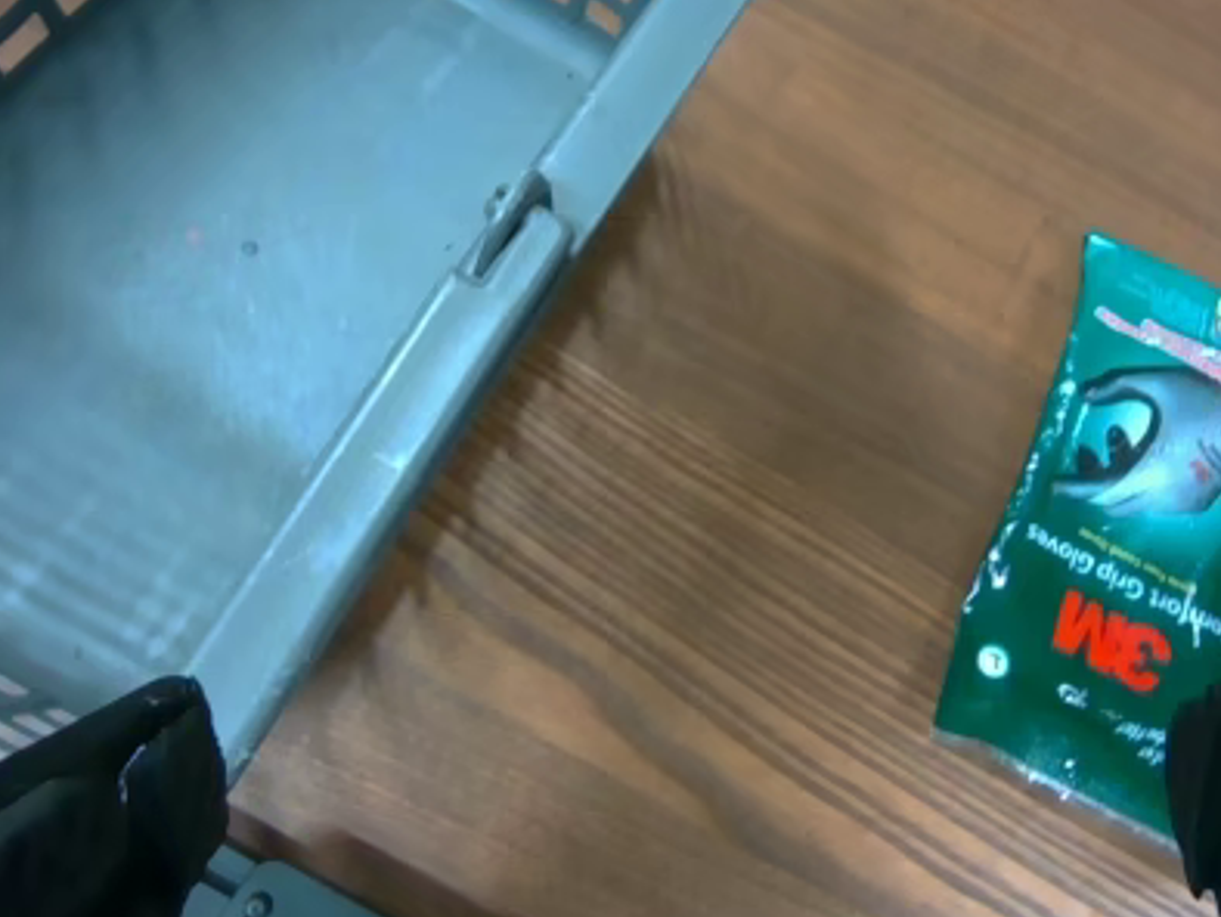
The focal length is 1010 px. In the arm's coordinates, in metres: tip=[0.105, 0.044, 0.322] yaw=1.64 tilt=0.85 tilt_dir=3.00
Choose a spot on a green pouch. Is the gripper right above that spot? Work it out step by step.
Green pouch: at (1110, 596)
Where the gripper would land: (506, 756)
Gap right in the image ≈ 0.274 m
Gap up in the image ≈ 0.073 m
Image right, in the arm's axes = (cos(yaw), sin(yaw)) = (cos(1.64), sin(1.64)) = (-0.069, 0.998)
Image up, in the arm's axes = (-sin(yaw), cos(yaw)) = (-0.998, -0.069)
Move = gap right × image right + gap up × image up = 0.274 × (-0.069, 0.998) + 0.073 × (-0.998, -0.069) = (-0.092, 0.268) m
Target = tip + move = (0.105, 0.044) + (-0.092, 0.268) = (0.013, 0.312) m
Distance to move = √((-0.092)² + 0.268²) = 0.283 m
Lined up (within 0.02 m)? 0.283 ≥ 0.02, so no
